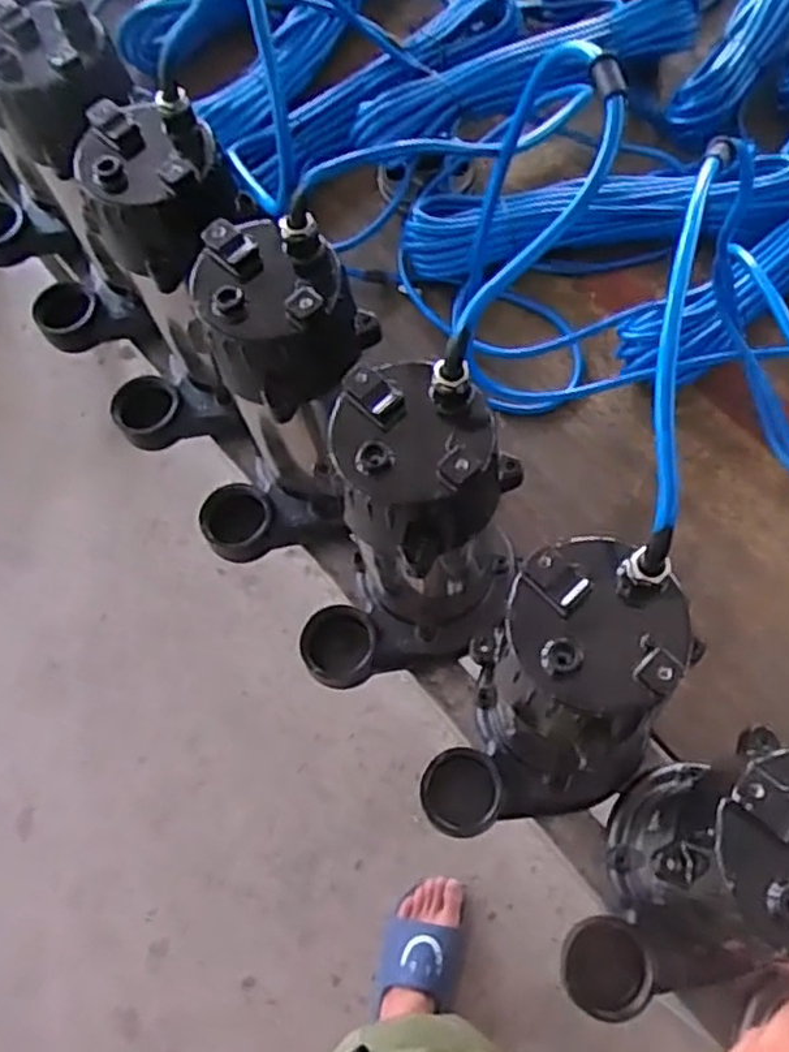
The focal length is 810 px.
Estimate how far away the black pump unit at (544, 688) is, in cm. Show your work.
Endpoints: (620, 541), (457, 838)
Actual span ≈ 19.3 cm
Span in the image = √((620 − 457)² + (838 − 541)²) = 339 px
Depth = focal length × actual span ÷ span in the image = 810 × 19.3 ÷ 339 = 46.1 cm
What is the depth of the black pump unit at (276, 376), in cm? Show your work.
Endpoints: (298, 208), (314, 545)
Actual span ≈ 22.4 cm
Span in the image = √((314 − 298)² + (545 − 208)²) = 337 px
Depth = focal length × actual span ÷ span in the image = 810 × 22.4 ÷ 337 = 53.8 cm
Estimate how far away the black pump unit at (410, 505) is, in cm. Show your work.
Endpoints: (439, 360), (397, 671)
Actual span ≈ 19.0 cm
Span in the image = √((439 − 397)² + (671 − 360)²) = 314 px
Depth = focal length × actual span ÷ span in the image = 810 × 19.0 ÷ 314 = 49.0 cm
